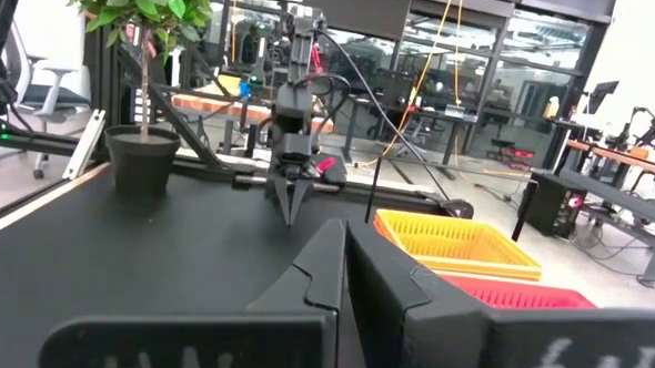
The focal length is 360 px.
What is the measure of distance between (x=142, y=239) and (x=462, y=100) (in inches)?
171.89

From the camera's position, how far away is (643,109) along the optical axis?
307.8 cm

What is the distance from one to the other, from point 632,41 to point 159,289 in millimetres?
5010

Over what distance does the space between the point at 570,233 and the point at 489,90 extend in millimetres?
2021

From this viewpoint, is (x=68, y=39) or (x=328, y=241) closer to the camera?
(x=328, y=241)

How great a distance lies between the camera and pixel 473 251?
456mm

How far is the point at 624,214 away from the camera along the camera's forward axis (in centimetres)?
302.7

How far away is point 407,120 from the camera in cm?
405.9

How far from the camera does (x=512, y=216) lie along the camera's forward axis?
3320mm

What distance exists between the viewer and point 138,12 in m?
0.500

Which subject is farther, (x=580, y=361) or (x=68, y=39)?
(x=68, y=39)

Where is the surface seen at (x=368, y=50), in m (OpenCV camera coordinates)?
(0.493, -1.633, 4.406)

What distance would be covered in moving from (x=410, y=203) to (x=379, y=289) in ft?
2.465

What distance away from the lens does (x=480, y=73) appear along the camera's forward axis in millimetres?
4254

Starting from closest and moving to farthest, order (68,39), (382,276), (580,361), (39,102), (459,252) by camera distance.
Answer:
(580,361)
(382,276)
(459,252)
(39,102)
(68,39)

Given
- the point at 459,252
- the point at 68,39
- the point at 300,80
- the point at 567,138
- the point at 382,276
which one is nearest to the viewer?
the point at 382,276

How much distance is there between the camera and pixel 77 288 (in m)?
0.371

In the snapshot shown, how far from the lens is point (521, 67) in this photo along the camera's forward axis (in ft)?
14.205

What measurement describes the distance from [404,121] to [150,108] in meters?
3.266

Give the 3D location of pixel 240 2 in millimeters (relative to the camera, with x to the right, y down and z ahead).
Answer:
(-934, -1946, 3816)

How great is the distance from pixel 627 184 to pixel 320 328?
13.098 feet

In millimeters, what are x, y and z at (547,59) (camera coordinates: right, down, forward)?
(2651, -1503, 4362)
